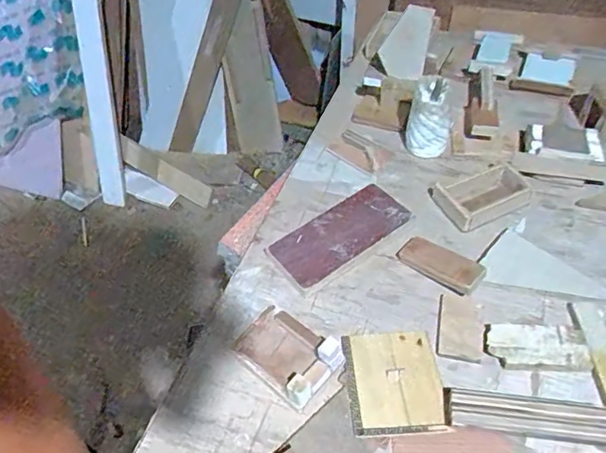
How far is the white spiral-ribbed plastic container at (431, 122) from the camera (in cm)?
79.2
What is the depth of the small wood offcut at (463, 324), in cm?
60.7
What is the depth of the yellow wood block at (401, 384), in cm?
56.8
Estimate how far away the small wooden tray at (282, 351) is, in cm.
58.4
